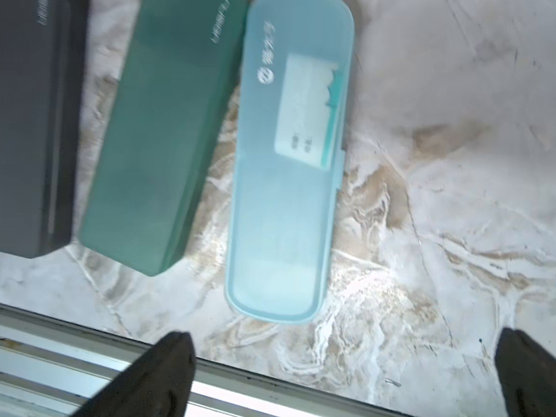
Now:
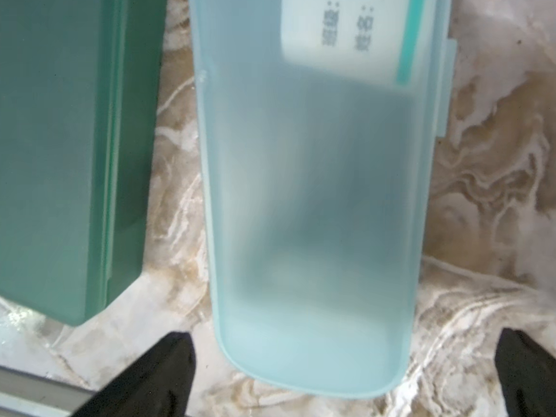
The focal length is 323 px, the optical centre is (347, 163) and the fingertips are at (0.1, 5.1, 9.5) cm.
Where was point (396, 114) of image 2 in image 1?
[320, 178]
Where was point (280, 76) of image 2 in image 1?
[273, 158]
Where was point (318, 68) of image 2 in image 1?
[289, 156]
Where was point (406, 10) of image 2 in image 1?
[324, 139]
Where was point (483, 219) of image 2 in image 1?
[363, 231]
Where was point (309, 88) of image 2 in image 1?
[285, 164]
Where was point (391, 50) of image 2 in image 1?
[318, 153]
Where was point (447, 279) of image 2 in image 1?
[347, 263]
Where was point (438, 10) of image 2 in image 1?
[336, 140]
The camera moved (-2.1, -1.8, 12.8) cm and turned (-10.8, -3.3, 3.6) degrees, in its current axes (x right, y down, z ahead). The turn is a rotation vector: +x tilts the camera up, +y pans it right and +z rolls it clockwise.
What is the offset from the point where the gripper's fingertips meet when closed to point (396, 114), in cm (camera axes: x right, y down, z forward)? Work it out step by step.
In image 1: (320, 178)
Lens distortion: small
Corrected for the turn = (320, 178) rotated by (10.8, 3.3, -3.6) degrees = (338, 118)
Disparity in x = 338 − 396 = -58 px
Pixels from centre = 338 − 347 = -9 px
Depth = (focal length × move right − pixels from centre × move ahead) ÷ disparity = (323 × (-2.1) − (-9) × 12.8) ÷ (-58) = (-678.3 − (-115.2)) ÷ (-58) = -563.1 ÷ (-58) = 9.7 cm
Right of the camera = (x − centre x) × depth ÷ focal length = (396 − 347) × 9.7 ÷ 323 = 1.5 cm
Down from the camera = (y − centre y) × depth ÷ focal length = (114 − 163) × 9.7 ÷ 323 = -1.5 cm
From the fingertips = (right, down, depth) − fingertips = (1.5, -1.5, 9.7) − (0.1, 5.1, 9.5) = (1.4, -6.6, 0.2) cm
Is that point where the fingertips would close? no
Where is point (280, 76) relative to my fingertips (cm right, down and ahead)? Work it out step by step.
In image 1: (273, 158)
Lens distortion: small, but non-square pixels can throw off triangulation
Depth ≈ 9.2 cm
Right of the camera ≈ -1.9 cm
Down from the camera ≈ -2.3 cm
From the fingertips = (right, down, depth) − fingertips = (-1.9, -2.3, 9.2) − (0.1, 5.1, 9.5) = (-2.0, -7.4, -0.3) cm
Is that point where the fingertips would close? no
